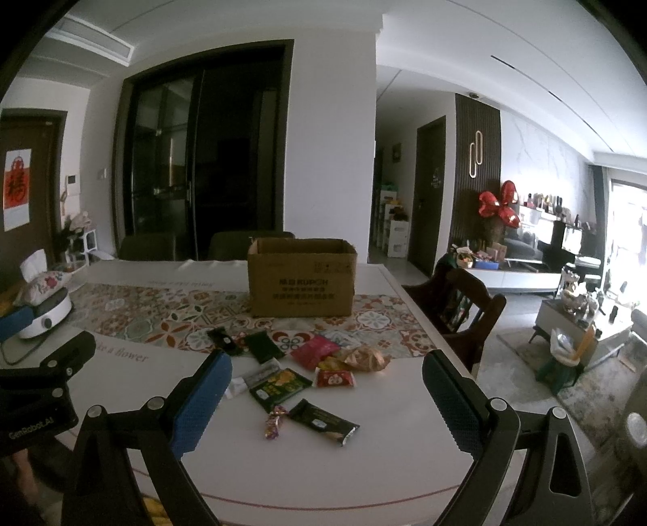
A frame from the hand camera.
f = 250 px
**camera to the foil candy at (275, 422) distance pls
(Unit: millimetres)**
Its depth is about 270 mm.

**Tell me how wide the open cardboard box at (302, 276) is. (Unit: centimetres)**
Somewhere near 22.6 cm.

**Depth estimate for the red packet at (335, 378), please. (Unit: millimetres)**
351 mm, roughly.

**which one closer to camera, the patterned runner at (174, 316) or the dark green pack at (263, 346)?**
That's the dark green pack.

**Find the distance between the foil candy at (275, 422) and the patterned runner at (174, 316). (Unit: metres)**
That's roughly 0.397 m.

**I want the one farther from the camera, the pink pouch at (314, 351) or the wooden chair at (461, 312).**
The wooden chair sits farther back.

